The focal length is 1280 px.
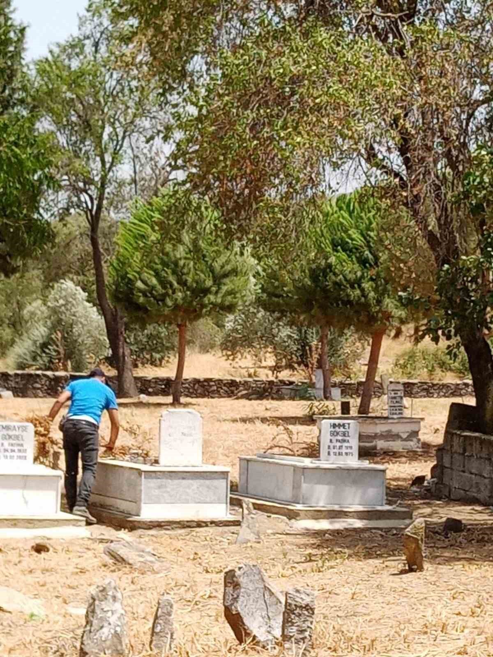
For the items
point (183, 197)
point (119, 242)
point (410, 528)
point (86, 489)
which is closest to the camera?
point (410, 528)

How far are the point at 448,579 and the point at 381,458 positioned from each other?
12285 mm

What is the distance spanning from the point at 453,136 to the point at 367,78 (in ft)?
5.22

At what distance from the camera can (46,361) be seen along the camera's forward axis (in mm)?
45219

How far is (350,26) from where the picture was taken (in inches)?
656

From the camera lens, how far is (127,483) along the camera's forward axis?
46.3ft

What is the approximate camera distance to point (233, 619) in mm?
7637

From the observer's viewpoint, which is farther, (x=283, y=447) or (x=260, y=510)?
(x=283, y=447)

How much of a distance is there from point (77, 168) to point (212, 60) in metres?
22.4

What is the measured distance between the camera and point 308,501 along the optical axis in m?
14.3

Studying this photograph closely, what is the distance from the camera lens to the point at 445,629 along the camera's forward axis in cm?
798

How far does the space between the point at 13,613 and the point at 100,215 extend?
107 feet

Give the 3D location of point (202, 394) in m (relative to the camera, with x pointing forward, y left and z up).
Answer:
(41.12, 1.40, -2.11)

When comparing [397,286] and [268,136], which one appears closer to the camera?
[268,136]

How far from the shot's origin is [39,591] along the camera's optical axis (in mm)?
9828

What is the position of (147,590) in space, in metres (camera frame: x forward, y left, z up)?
(9.75, 0.75, -1.99)

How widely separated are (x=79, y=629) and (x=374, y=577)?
10.2ft

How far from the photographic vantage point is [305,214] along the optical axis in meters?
16.4

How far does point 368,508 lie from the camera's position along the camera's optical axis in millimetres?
14211

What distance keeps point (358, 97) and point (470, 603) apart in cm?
730

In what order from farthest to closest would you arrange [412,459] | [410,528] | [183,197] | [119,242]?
1. [119,242]
2. [412,459]
3. [183,197]
4. [410,528]

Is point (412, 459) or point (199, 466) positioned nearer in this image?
point (199, 466)

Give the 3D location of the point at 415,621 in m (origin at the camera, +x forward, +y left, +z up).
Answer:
(8.31, -1.10, -1.90)
